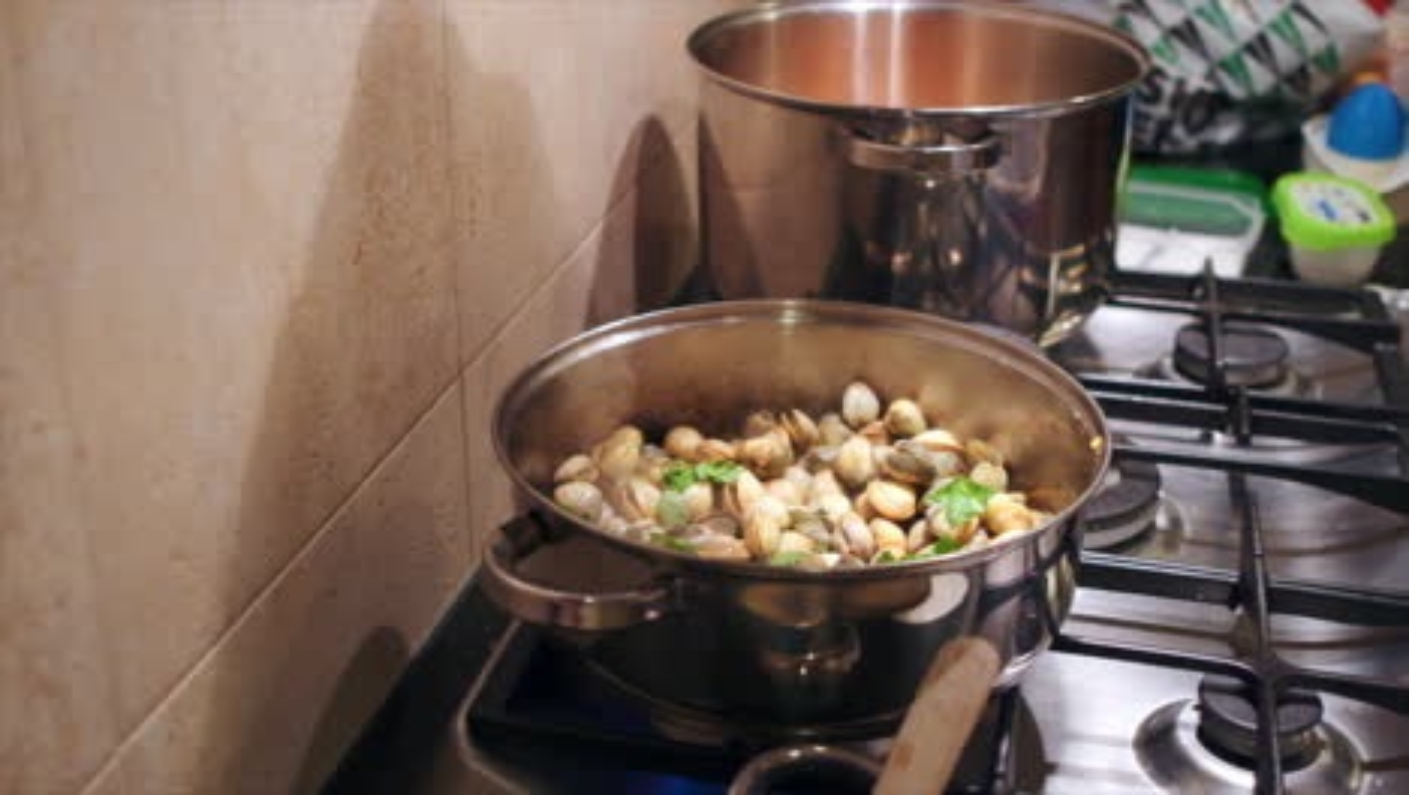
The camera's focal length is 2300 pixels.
Longest visible extent of the gas burner near column 1244, row 724, in cm?

~5.4 cm

From end to end, how long is the pot rim near column 793, row 317, in cm?

~30.1 cm

How far does the green plastic lid near column 1332, row 212 extend at its longest, in cm?

~8.3 cm

What's the minimum gripper opening that fits around the large stainless steel pot near column 793, row 609, in cm?

~25.7 cm

Could you check which is nearer to the camera, the large stainless steel pot near column 793, row 609 or the plastic container near column 1190, row 221?

The large stainless steel pot

Tell me how far into the scene the pot handle near column 555, row 597 sits, measured from the camera. (Unit: cm)

~93.6 cm

